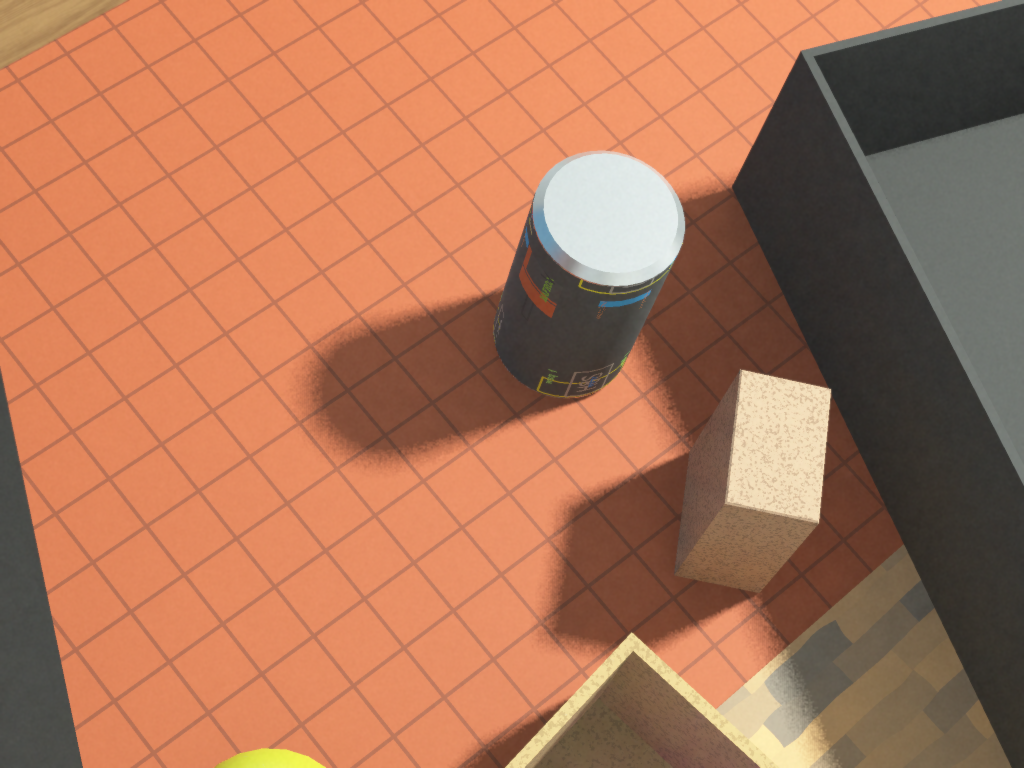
| the box at (753, 482) ↔ the can at (586, 272) distance (m) | 0.11 |
| the box at (753, 482) depth (from camera) (m) | 0.79 |
| the spot at pixel (482, 567)/the spot at pixel (534, 21) closer to camera | spot at pixel (482, 567) |
